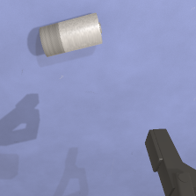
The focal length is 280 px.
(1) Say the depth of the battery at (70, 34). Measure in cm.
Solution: Roughly 23.7 centimetres from the viewpoint.
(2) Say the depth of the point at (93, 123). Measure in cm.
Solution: Roughly 34.1 centimetres from the viewpoint.
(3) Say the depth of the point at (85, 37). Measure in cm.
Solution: Roughly 23.8 centimetres from the viewpoint.
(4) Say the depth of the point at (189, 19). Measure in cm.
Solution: Roughly 27.0 centimetres from the viewpoint.
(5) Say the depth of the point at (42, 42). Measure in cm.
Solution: Roughly 23.8 centimetres from the viewpoint.
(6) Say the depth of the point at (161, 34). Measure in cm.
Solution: Roughly 27.6 centimetres from the viewpoint.
